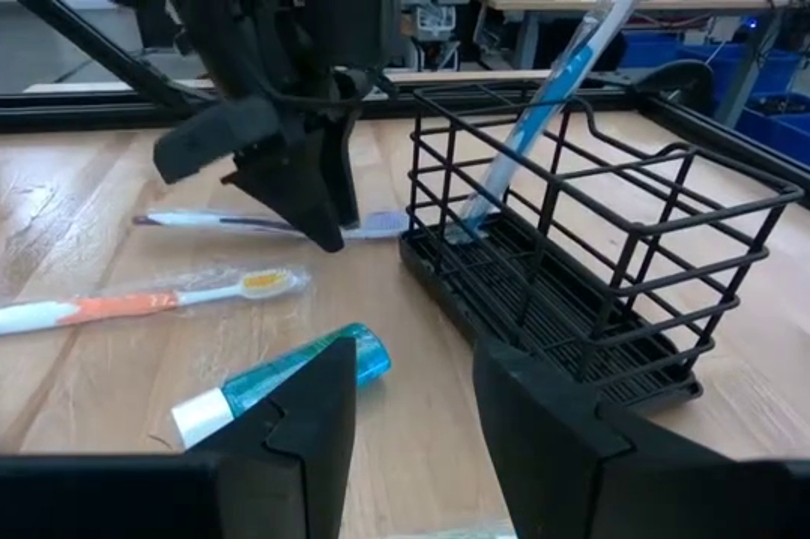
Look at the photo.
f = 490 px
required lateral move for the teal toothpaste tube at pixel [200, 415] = left
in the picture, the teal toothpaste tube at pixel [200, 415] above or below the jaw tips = below
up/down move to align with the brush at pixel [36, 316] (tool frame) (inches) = down: 2
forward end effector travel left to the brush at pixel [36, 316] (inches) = 5
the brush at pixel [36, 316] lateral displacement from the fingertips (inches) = left: 7
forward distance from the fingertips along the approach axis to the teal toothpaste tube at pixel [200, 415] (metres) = 0.06
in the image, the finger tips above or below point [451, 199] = below
